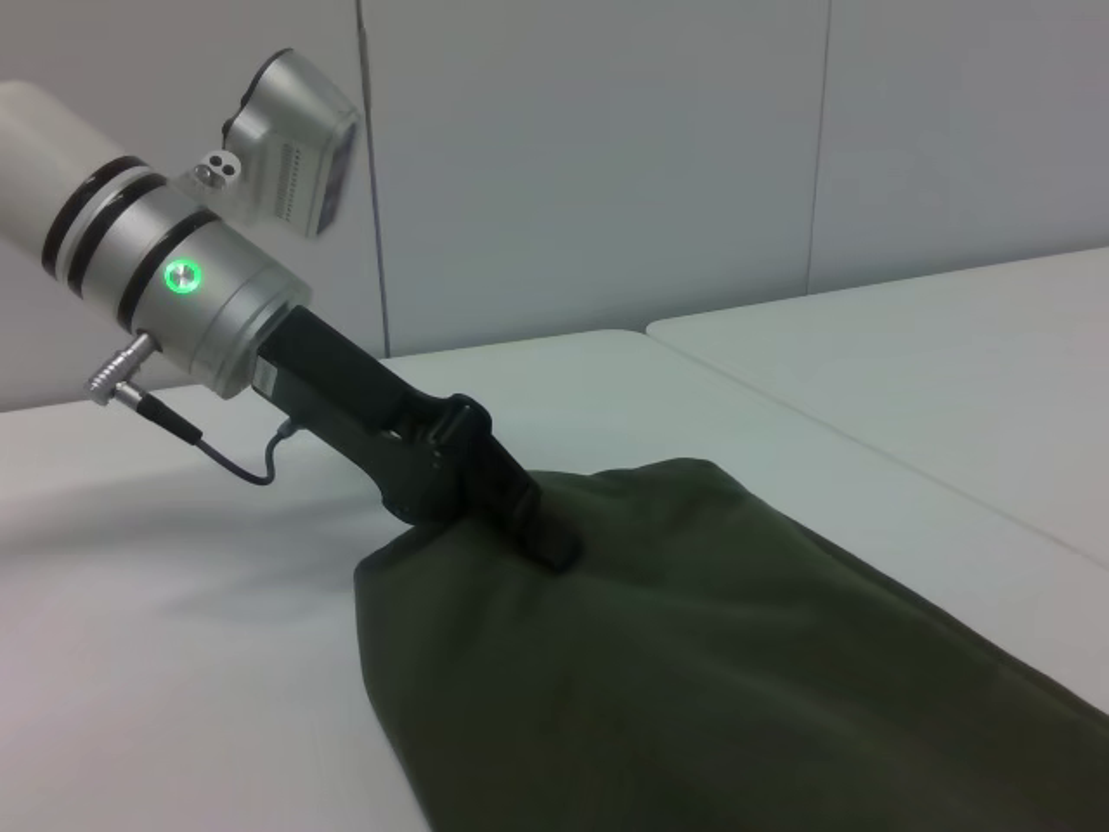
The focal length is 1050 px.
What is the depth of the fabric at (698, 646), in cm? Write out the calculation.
True span ≈ 24.4 cm
Edges: (361, 646), (990, 646)
Span in the image = 990 - 361 = 629 px
Distance = focal length · true span / span in the image = 1050 · 24.4 / 629 = 40.7 cm
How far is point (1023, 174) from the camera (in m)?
1.01
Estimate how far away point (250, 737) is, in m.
0.38
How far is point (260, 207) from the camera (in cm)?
52.0
